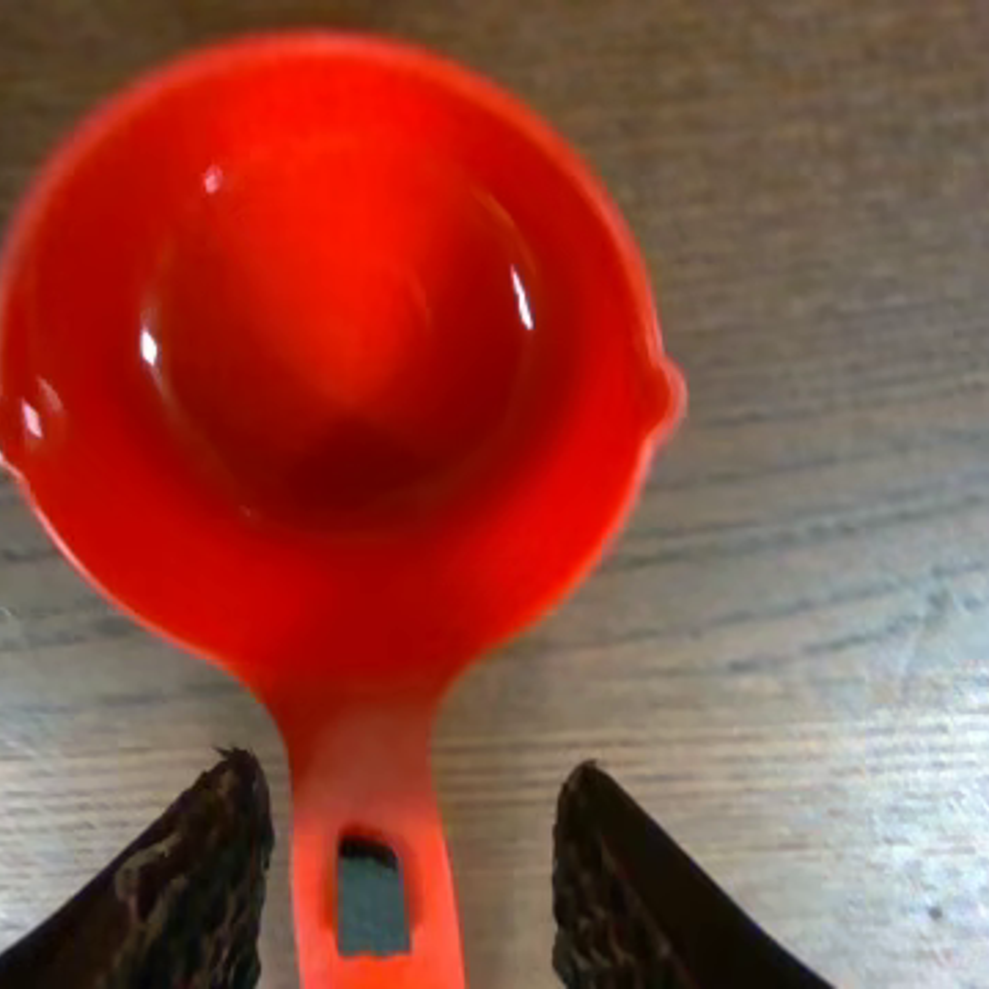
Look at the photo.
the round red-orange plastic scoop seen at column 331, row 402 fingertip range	5 centimeters
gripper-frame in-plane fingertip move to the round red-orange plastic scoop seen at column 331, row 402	1 centimeter left / 4 centimeters up
